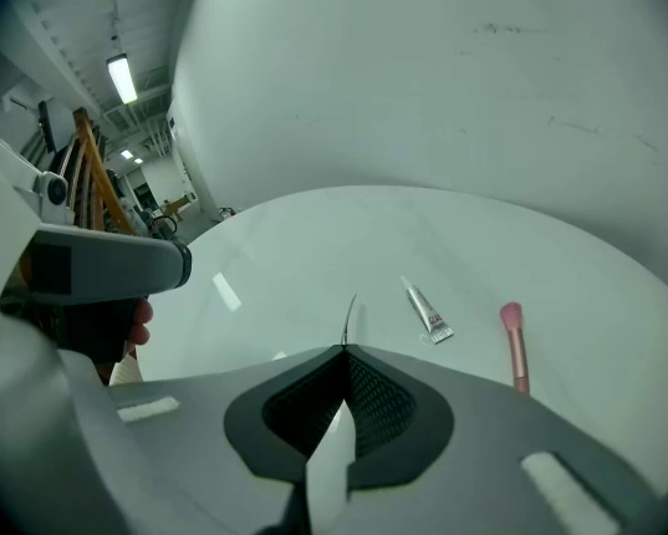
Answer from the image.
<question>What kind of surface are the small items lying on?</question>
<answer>They are lying on a white tabletop with a rounded edge, next to a pale wall.</answer>
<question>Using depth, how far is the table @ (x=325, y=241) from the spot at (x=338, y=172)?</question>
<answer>The distance separating the table @ (x=325, y=241) and the spot at (x=338, y=172) is roughly 35.6cm.</answer>
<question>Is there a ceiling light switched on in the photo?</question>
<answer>Yes, there is.</answer>
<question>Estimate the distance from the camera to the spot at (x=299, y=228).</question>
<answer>In this image, the depth of the spot at (x=299, y=228) is roughly 33.4cm.</answer>
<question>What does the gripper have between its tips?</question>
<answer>It seems to be holding a thin, dark, slightly curved object that sticks up from its tips.</answer>
